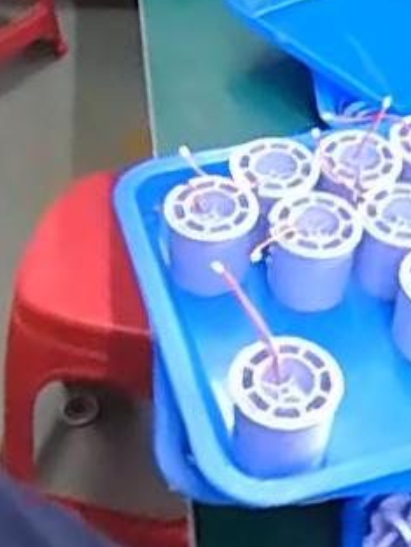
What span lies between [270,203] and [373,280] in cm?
8.0

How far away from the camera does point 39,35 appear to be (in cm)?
211.0

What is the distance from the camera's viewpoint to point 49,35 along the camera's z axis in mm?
2090

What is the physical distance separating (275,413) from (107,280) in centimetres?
63.3

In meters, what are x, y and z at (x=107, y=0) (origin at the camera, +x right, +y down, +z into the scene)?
(-0.257, -0.705, 2.497)

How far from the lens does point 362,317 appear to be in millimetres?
610

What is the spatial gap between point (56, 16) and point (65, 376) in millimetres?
1152

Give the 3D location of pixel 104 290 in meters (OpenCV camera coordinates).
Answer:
(-0.112, 0.018, 1.115)

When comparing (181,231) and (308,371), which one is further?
(181,231)

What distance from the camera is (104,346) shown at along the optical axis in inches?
44.82

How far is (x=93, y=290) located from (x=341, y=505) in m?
0.58

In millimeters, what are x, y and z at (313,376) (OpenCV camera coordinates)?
(57, 53, 518)

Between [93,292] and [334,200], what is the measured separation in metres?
0.55

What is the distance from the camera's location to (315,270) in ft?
1.94

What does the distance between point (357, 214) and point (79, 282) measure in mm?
575

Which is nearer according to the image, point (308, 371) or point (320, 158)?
point (308, 371)

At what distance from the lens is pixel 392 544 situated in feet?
1.88

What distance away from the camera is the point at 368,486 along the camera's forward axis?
51.4 cm

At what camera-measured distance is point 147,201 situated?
653 millimetres

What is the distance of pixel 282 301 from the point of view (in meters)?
0.61
